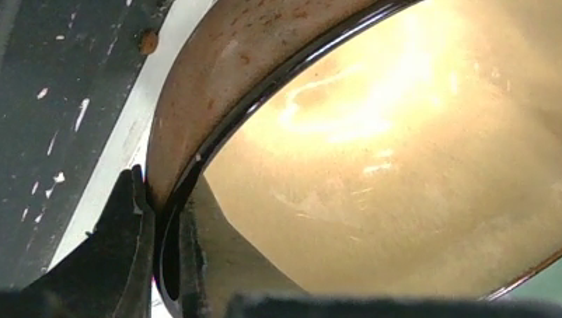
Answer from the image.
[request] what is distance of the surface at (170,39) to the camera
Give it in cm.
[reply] 21.8 cm
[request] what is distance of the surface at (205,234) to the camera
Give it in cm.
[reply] 9.9 cm
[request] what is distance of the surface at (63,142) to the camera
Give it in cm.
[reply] 21.2 cm
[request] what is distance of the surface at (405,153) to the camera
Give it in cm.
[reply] 19.3 cm
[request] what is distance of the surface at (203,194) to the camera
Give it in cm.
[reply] 12.0 cm
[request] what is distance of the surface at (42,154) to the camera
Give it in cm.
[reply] 20.8 cm
